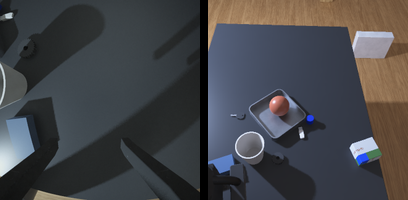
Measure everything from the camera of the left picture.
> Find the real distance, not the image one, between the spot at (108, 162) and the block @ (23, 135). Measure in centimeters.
As the crow flies, the spot at (108, 162) to the block @ (23, 135) is 16.4 centimeters.
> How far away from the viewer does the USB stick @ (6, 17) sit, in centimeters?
In this image, the depth of the USB stick @ (6, 17) is roughly 17.9 centimeters.
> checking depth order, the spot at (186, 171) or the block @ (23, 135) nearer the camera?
Comparing the spot at (186, 171) with the block @ (23, 135), the nearer to the camera is the block @ (23, 135).
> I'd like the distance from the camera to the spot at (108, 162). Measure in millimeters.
From the lens, the spot at (108, 162) is about 228 millimeters away.
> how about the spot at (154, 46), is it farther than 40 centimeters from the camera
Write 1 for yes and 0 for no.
0
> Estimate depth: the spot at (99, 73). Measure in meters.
The spot at (99, 73) lies at roughly 0.213 meters from the camera.
